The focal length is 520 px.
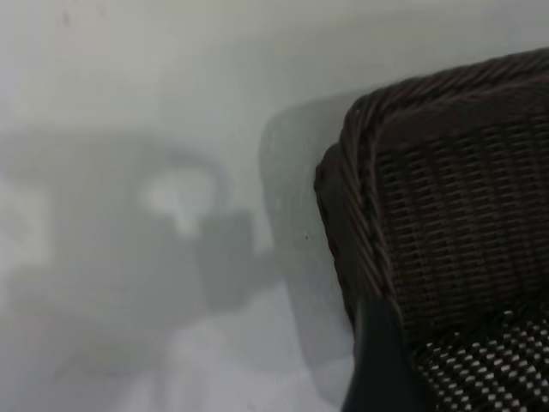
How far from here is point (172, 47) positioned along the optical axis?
29.9 cm

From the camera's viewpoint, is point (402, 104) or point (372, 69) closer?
point (402, 104)

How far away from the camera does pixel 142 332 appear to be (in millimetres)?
296

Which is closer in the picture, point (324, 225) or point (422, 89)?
point (422, 89)

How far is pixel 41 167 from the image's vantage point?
10.96 inches

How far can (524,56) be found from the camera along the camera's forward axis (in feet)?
0.850

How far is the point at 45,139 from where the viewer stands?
0.916ft

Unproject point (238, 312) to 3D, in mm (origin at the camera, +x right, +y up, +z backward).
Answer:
(-25, -60, -314)

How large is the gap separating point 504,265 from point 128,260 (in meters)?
0.249

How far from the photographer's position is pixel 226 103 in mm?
309

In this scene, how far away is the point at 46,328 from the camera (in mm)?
281

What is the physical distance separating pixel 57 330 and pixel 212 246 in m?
0.093

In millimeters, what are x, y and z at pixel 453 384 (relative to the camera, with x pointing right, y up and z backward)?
(106, -106, -324)

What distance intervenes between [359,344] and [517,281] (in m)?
0.297

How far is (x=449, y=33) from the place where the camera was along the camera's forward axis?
356 mm

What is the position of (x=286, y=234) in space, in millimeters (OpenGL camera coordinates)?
(4, -14, -322)

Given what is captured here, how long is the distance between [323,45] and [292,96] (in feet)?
0.125

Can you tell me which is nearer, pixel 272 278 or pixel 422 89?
pixel 422 89

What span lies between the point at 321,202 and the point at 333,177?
0.041 meters

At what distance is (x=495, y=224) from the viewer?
362 millimetres

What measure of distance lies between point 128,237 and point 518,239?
0.856 feet
